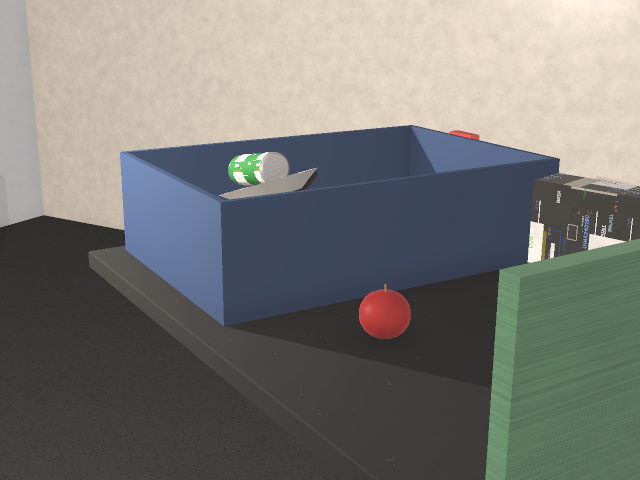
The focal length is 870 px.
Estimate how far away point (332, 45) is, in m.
4.067
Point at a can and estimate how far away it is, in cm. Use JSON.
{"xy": [258, 168], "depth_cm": 137.7}
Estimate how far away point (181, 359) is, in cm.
331.2
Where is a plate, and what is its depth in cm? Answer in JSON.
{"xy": [273, 186], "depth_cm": 132.6}
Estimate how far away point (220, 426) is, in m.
2.813
